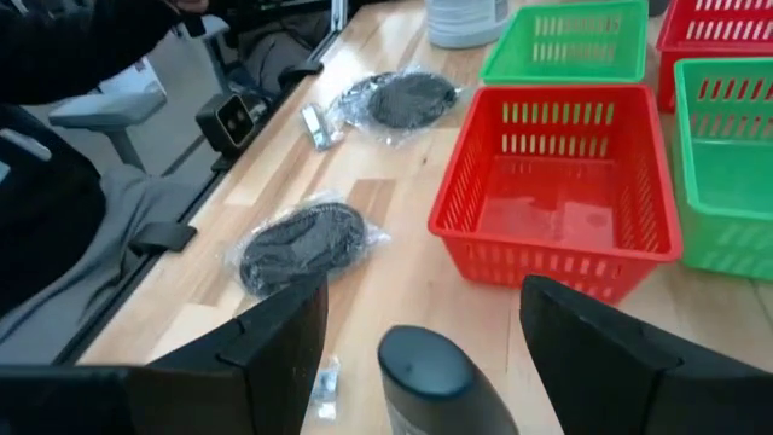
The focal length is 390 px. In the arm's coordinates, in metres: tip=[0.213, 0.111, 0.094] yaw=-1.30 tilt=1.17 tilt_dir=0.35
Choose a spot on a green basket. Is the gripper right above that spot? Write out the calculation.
Green basket: pixel (722, 134)
Where the gripper would land: (454, 427)
Gap right in the picture ≈ 0.216 m
Gap up in the picture ≈ 0.179 m
Picture right, in the arm's axes = (cos(yaw), sin(yaw)) = (cos(-1.30), sin(-1.30)) = (0.267, -0.964)
Picture up, in the arm's axes = (-sin(yaw), cos(yaw)) = (0.964, 0.267)
Move = gap right × picture right + gap up × picture up = 0.216 × (0.267, -0.964) + 0.179 × (0.964, 0.267) = (0.230, -0.160) m
New position = tip + move = (0.213, 0.111) + (0.230, -0.160) = (0.443, -0.049) m
Distance to move = √(0.230² + (-0.160)²) = 0.280 m
Lined up (within 0.02 m)? 0.280 ≥ 0.02, so no
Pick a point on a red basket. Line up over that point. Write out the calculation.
Red basket: pixel (553, 209)
Where the gripper would land: (454, 427)
Gap right in the picture ≈ 0.086 m
Gap up in the picture ≈ 0.134 m
Picture right, in the arm's axes = (cos(yaw), sin(yaw)) = (cos(-1.30), sin(-1.30)) = (0.267, -0.964)
Picture up, in the arm's axes = (-sin(yaw), cos(yaw)) = (0.964, 0.267)
Move = gap right × picture right + gap up × picture up = 0.086 × (0.267, -0.964) + 0.134 × (0.964, 0.267) = (0.152, -0.047) m
New position = tip + move = (0.213, 0.111) + (0.152, -0.047) = (0.365, 0.064) m
Distance to move = √(0.152² + (-0.047)²) = 0.159 m
Lined up already (within 0.02 m)? 0.159 ≥ 0.02, so no
